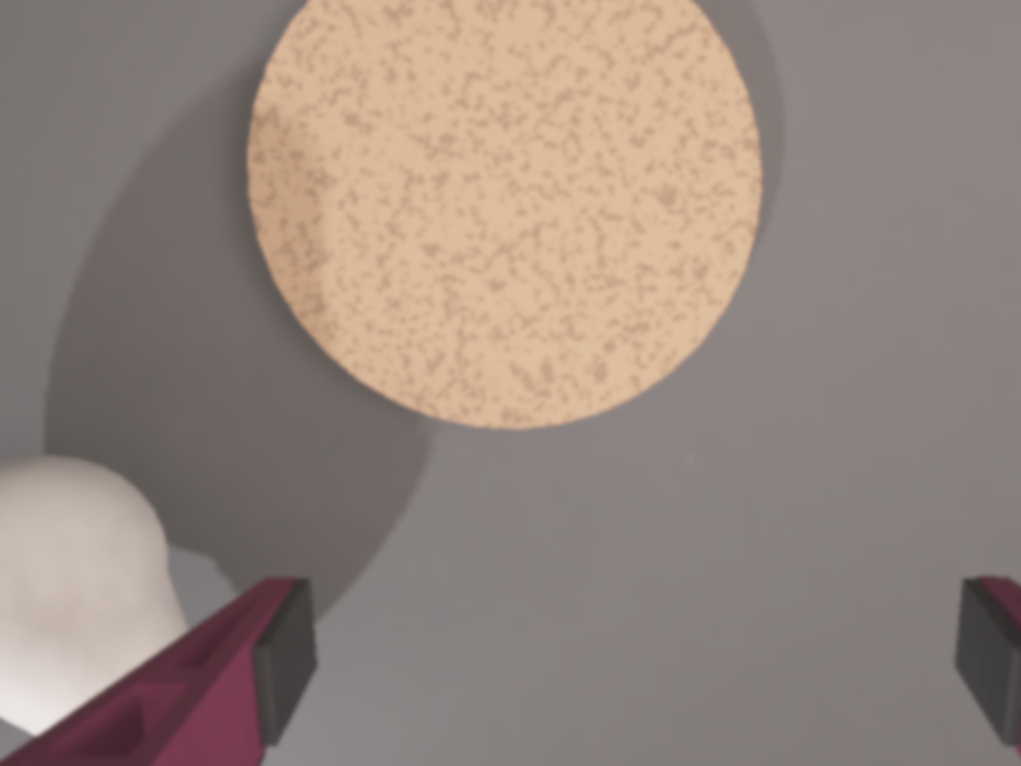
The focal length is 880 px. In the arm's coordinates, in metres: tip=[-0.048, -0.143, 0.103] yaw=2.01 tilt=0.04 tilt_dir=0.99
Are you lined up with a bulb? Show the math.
Bulb: pixel (44, 588)
Where the gripper would land: (621, 458)
Gap right in the picture ≈ -0.095 m
Gap up in the picture ≈ -0.004 m
Picture right, in the arm's axes = (cos(yaw), sin(yaw)) = (cos(2.01), sin(2.01)) = (-0.425, 0.905)
Picture up, in the arm's axes = (-sin(yaw), cos(yaw)) = (-0.905, -0.425)
Move = gap right · picture right + gap up · picture up = -0.095 · (-0.425, 0.905) + (-0.004) · (-0.905, -0.425) = (0.044, -0.084) m
Goal = tip + move = (-0.048, -0.143) + (0.044, -0.084) = (-0.004, -0.227) m
Length of the move = √(0.044² + (-0.084)²) = 0.095 m
Lined up (within 0.02 m)? 0.095 ≥ 0.02, so no
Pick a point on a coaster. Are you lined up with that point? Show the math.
Coaster: pixel (504, 172)
Where the gripper would land: (621, 458)
Gap right in the picture ≈ -0.022 m
Gap up in the picture ≈ 0.059 m
Picture right, in the arm's axes = (cos(yaw), sin(yaw)) = (cos(2.01), sin(2.01)) = (-0.425, 0.905)
Picture up, in the arm's axes = (-sin(yaw), cos(yaw)) = (-0.905, -0.425)
Move = gap right · picture right + gap up · picture up = -0.022 · (-0.425, 0.905) + 0.059 · (-0.905, -0.425) = (-0.044, -0.045) m
Goal = tip + move = (-0.048, -0.143) + (-0.044, -0.045) = (-0.092, -0.188) m
Length of the move = √((-0.044)² + (-0.045)²) = 0.063 m
Lined up (within 0.02 m)? 0.063 ≥ 0.02, so no
